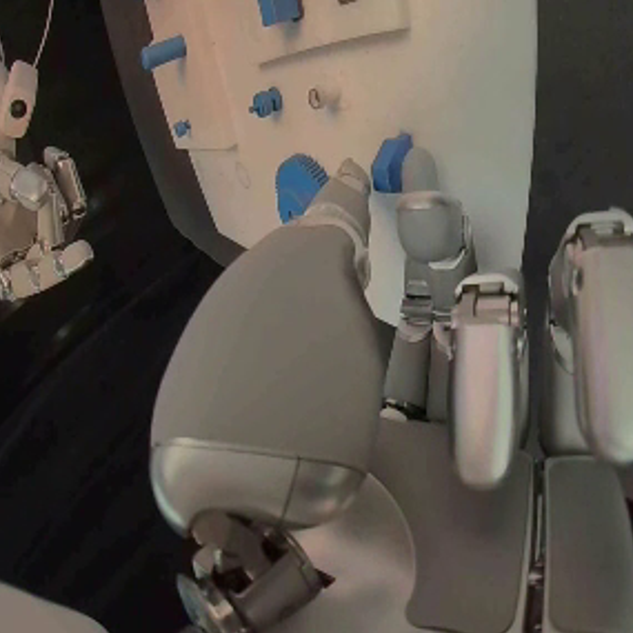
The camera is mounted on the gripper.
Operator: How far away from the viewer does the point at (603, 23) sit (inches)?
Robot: I'd estimate 2.0 inches.
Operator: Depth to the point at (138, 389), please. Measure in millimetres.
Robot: Its depth is about 814 millimetres.
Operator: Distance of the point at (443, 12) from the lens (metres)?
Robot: Its depth is about 0.088 metres.
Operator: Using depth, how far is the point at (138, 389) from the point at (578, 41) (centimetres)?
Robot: I'd say 100.6 centimetres.
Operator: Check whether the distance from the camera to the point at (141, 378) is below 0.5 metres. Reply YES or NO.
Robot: NO
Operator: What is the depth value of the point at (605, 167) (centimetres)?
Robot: Close to 8.2 centimetres.
